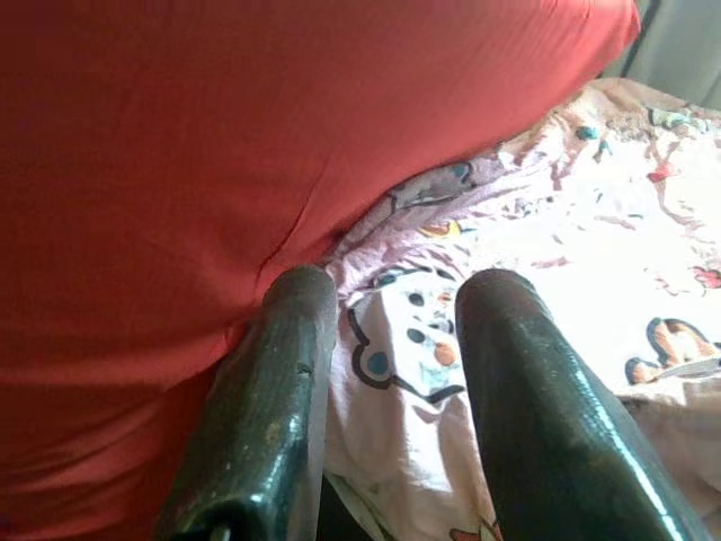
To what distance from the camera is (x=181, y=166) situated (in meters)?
0.232

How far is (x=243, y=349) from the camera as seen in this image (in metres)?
0.072

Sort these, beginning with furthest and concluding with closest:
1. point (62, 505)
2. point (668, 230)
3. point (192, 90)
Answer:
point (668, 230) > point (62, 505) > point (192, 90)

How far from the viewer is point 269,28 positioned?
198mm

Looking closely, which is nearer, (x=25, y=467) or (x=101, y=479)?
(x=25, y=467)

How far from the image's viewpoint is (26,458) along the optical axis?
1.309ft

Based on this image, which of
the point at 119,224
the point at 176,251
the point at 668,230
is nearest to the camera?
the point at 119,224

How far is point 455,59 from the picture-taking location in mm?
313

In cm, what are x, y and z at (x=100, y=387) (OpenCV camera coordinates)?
(-21.1, 9.5, 36.2)

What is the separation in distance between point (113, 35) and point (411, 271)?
1.457ft

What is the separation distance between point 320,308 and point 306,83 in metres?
0.186

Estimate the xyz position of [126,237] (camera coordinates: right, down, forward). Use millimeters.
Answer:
(-133, -18, 252)

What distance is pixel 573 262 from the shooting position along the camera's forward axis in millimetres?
636

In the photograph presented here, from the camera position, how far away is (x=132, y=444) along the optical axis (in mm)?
522

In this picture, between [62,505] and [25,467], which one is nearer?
[25,467]

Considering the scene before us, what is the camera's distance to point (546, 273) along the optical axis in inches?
24.13

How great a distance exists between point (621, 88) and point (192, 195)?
130.3 cm

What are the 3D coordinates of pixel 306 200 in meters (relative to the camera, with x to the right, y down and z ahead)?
(-0.044, -0.053, 0.348)

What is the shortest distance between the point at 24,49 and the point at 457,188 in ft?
2.272

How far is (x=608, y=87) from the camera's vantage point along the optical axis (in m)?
1.198

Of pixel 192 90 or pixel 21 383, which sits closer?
pixel 192 90

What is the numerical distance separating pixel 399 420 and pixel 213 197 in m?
0.279

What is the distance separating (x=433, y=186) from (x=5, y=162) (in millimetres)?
664
